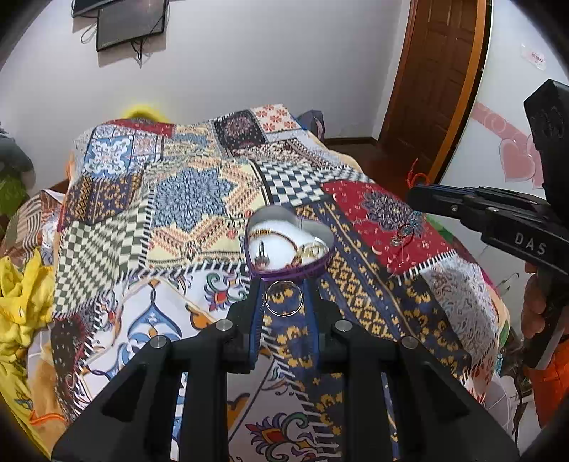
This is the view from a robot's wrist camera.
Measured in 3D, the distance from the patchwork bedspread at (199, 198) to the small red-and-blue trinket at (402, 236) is 28.9 centimeters.
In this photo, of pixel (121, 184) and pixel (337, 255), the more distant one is pixel (121, 184).
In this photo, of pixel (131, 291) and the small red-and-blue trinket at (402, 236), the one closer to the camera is pixel (131, 291).
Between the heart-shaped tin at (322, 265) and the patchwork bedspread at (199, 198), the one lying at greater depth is the patchwork bedspread.
